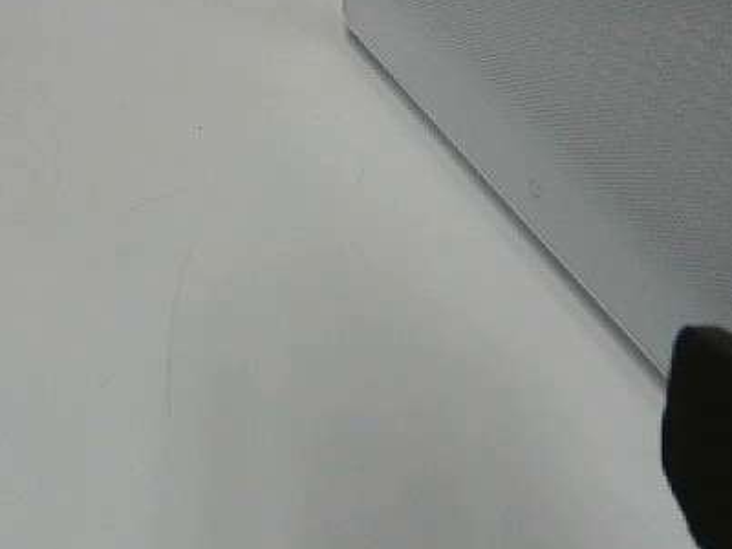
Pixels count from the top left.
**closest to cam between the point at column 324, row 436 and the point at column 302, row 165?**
point at column 324, row 436

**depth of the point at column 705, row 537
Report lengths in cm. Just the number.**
11.9

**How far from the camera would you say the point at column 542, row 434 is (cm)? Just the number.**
39.3

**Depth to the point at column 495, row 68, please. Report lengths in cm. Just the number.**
42.3

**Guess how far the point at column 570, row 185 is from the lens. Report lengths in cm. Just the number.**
41.3

